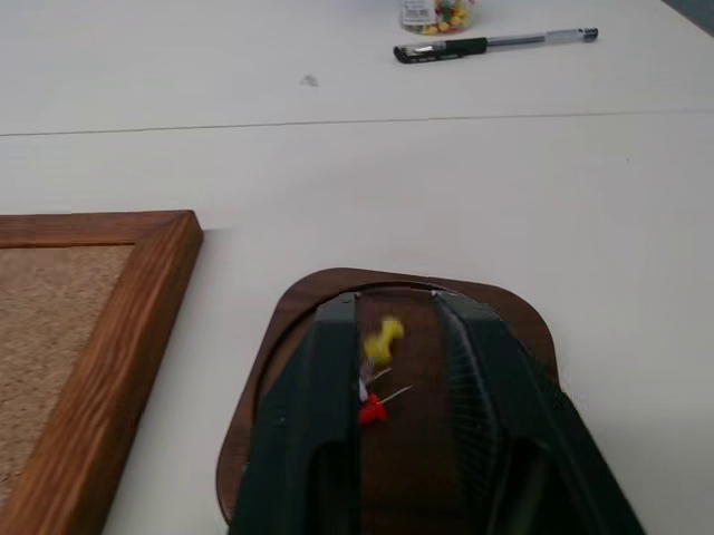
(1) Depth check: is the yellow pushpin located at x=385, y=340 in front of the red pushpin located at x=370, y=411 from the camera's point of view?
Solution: Nope
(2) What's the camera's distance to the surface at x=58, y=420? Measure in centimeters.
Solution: 12
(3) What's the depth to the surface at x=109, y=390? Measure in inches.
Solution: 5
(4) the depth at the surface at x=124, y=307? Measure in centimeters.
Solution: 15
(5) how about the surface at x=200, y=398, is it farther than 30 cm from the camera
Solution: Nope
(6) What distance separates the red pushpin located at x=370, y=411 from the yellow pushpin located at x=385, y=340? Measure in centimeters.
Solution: 3
